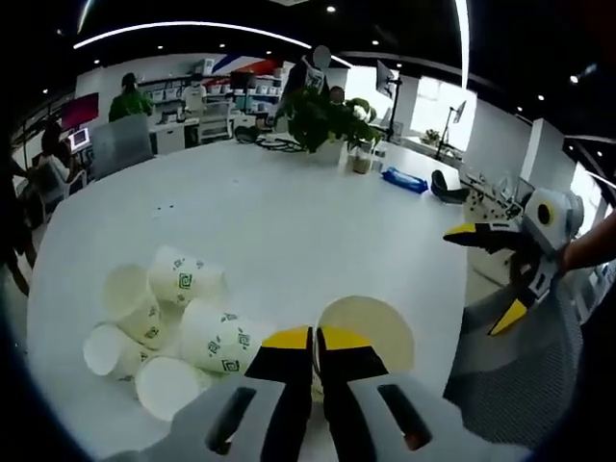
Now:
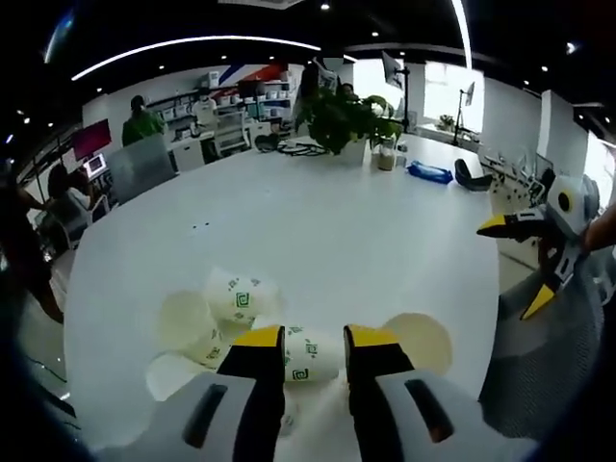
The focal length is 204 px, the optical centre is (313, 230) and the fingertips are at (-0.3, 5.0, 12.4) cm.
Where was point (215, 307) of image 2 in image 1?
[159, 286]
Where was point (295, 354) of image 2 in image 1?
[224, 343]
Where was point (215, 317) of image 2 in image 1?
[156, 296]
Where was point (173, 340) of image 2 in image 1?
[112, 311]
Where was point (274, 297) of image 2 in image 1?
[217, 282]
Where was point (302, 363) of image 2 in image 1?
[232, 353]
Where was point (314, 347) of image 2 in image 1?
[246, 338]
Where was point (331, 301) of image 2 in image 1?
[278, 294]
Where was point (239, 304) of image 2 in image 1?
[181, 285]
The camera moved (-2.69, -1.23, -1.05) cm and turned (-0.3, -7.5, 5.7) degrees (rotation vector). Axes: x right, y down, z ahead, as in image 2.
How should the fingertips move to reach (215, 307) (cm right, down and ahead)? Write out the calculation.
In image 1: (159, 286)
Lens distortion: too large to triangulate
Depth ≈ 20.0 cm
Right of the camera ≈ -11.1 cm
Down from the camera ≈ 8.8 cm
Offset = (right, down, depth) - fingertips = (-11.1, 8.8, 20.0) - (-0.3, 5.0, 12.4) = (-10.8, 3.8, 7.6) cm
Between the fingers? no
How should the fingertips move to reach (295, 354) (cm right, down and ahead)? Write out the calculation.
In image 1: (224, 343)
Lens distortion: too large to triangulate
Depth ≈ 15.3 cm
Right of the camera ≈ -1.6 cm
Down from the camera ≈ 10.8 cm
Offset = (right, down, depth) - fingertips = (-1.6, 10.8, 15.3) - (-0.3, 5.0, 12.4) = (-1.3, 5.8, 2.9) cm
Between the fingers? no
